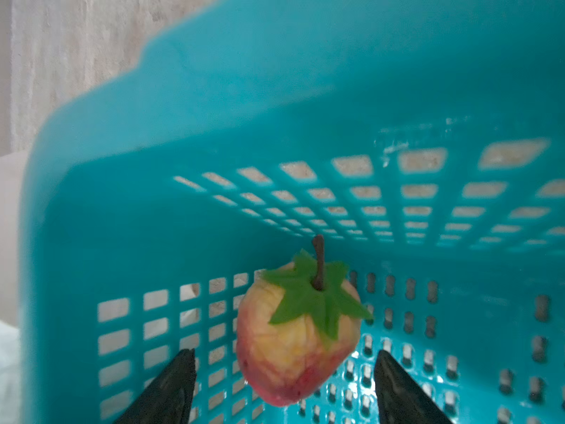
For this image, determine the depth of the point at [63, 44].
About 0.312 m from the camera.

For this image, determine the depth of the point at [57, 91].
About 0.324 m from the camera.

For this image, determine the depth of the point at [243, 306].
About 0.100 m from the camera.

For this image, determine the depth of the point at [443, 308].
About 0.105 m from the camera.

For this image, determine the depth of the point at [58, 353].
About 0.072 m from the camera.

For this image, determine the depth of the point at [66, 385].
About 0.074 m from the camera.

